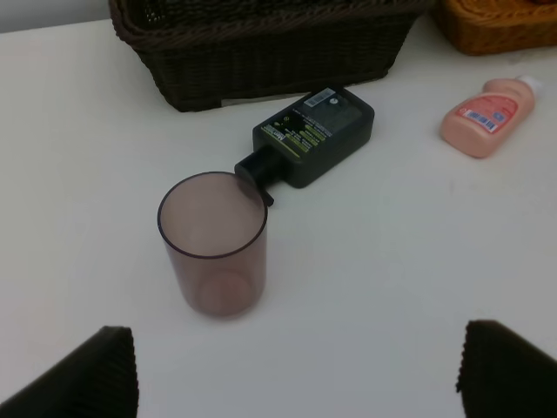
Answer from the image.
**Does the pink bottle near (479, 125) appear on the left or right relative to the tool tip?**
right

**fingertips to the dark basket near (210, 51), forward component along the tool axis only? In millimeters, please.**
383

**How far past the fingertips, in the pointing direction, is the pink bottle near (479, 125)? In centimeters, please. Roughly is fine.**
37

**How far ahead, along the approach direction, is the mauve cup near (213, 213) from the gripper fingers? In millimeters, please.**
243

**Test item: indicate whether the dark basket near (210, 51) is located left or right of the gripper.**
left

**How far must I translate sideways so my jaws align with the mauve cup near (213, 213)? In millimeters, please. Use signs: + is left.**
52

